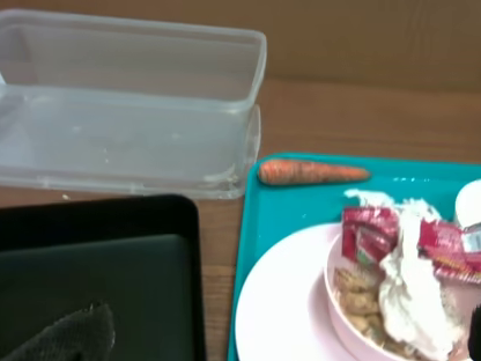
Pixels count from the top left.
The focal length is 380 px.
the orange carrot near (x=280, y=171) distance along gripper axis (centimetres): 27.6
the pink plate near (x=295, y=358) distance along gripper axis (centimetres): 10.5
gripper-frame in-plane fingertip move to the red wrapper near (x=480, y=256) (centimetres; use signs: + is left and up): (-13.5, -9.2)
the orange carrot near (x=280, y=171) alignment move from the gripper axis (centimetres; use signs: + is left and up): (+1.2, -8.4)
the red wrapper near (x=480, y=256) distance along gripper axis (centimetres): 14.8
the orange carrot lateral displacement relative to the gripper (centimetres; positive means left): +1.2
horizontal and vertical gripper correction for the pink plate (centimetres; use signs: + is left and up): (-0.3, -14.4)
